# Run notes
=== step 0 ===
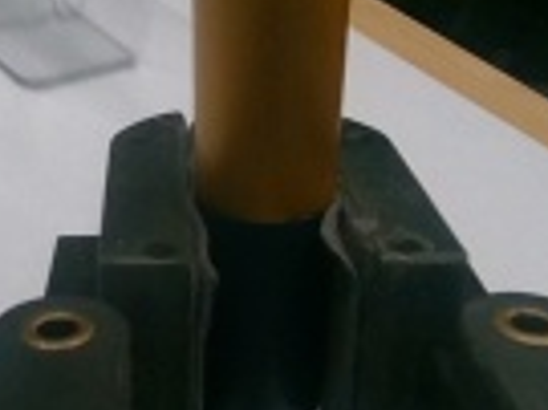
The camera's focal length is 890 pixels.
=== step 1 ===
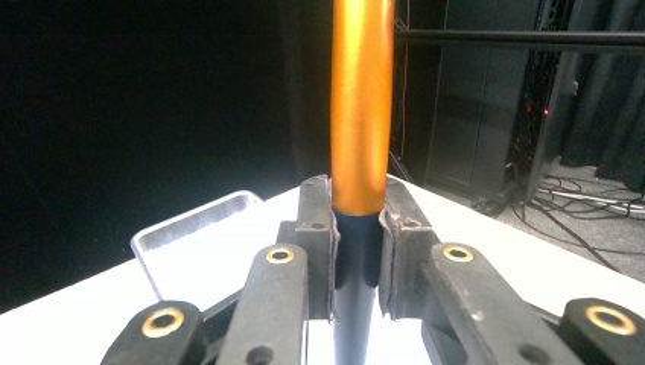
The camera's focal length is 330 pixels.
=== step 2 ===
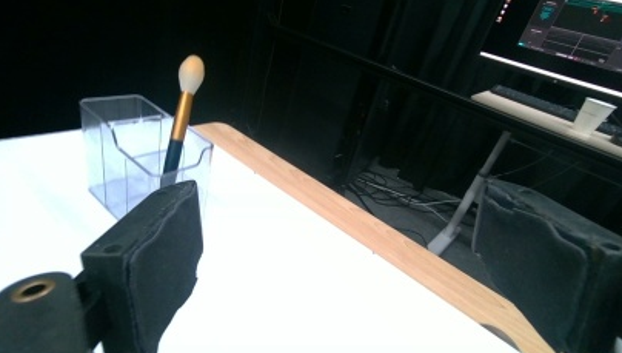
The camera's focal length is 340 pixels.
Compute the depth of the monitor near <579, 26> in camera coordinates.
I'd estimate 49 inches.

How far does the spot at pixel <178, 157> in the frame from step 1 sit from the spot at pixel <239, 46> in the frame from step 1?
roughly 14 inches

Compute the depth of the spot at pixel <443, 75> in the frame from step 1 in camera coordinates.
The camera is 51 inches from the spot at pixel <443, 75> in the frame from step 1.

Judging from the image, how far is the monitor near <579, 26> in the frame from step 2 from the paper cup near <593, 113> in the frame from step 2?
Looks like 18 inches.

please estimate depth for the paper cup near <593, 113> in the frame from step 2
39 inches from the camera.

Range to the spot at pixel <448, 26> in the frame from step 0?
About 64 inches.

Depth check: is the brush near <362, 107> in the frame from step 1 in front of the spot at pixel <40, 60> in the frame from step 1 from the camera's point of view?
Yes.

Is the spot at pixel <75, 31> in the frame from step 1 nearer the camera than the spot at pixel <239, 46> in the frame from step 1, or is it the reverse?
Closer: the spot at pixel <75, 31> in the frame from step 1

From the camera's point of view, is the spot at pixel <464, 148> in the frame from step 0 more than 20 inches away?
No.

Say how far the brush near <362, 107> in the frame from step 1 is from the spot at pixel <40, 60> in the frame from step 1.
Best guess: 36 inches.

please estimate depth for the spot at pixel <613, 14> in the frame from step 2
Roughly 46 inches from the viewpoint.

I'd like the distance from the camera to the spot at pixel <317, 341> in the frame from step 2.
Roughly 11 inches from the viewpoint.

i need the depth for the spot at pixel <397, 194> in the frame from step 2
The spot at pixel <397, 194> in the frame from step 2 sits about 80 inches away.

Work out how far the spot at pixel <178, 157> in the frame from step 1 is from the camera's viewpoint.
Looks like 37 inches.

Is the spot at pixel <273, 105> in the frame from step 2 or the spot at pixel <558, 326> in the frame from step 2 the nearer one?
It's the spot at pixel <558, 326> in the frame from step 2.

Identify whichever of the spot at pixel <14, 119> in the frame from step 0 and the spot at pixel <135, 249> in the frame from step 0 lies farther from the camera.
The spot at pixel <14, 119> in the frame from step 0.

